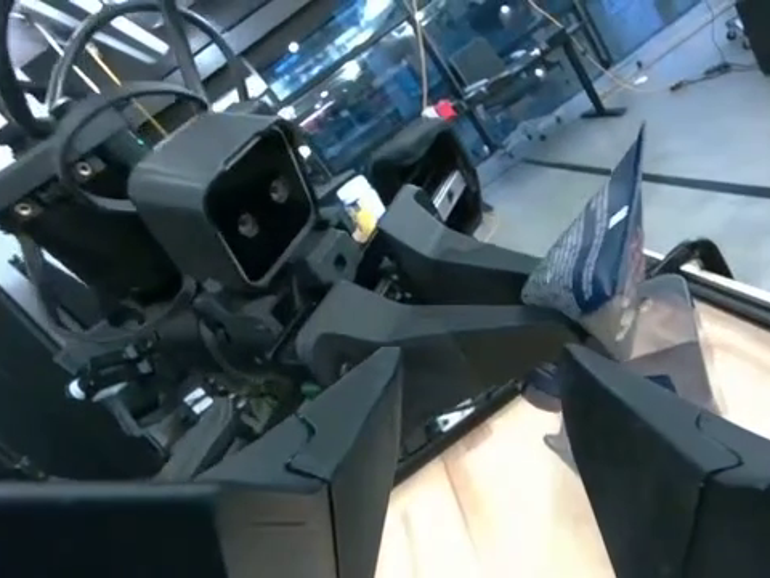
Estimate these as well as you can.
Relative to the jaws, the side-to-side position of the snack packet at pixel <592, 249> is 3 centimeters right.
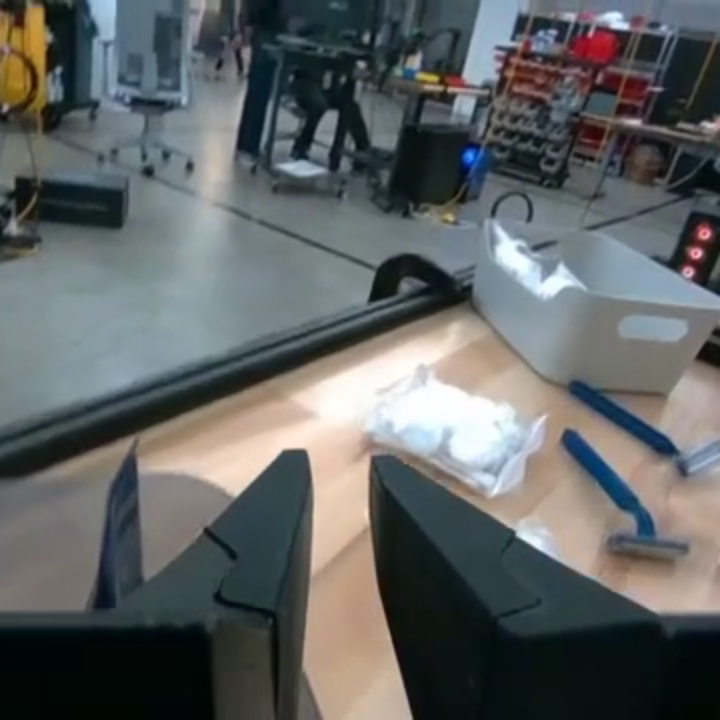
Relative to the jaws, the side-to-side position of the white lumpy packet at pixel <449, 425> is 9 centimeters right.
